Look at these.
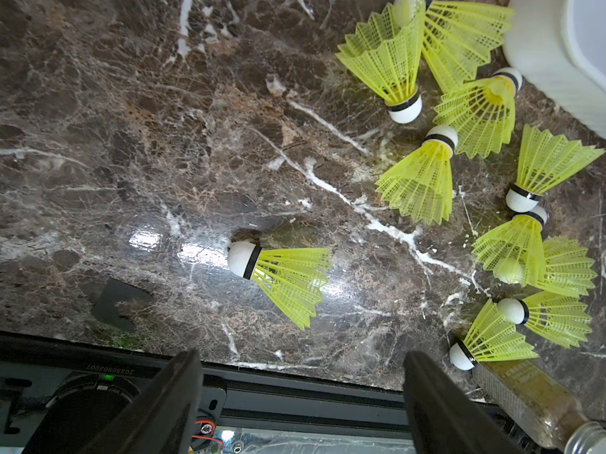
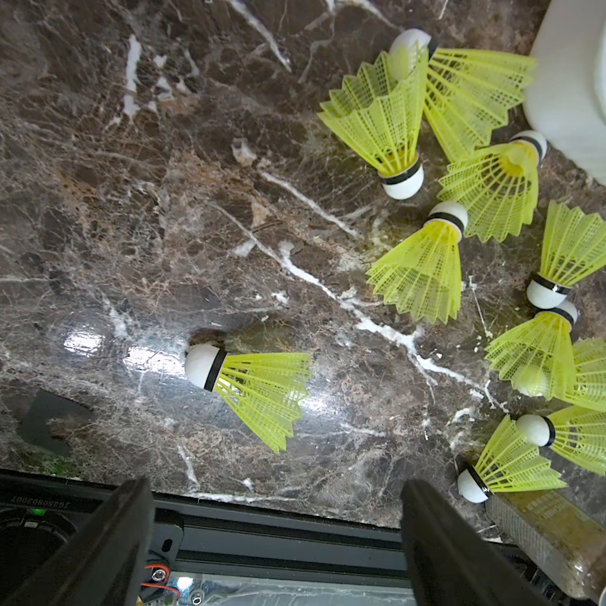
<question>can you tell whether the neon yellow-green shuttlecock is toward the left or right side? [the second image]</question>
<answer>Right</answer>
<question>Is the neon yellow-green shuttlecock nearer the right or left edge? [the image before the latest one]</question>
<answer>Right</answer>
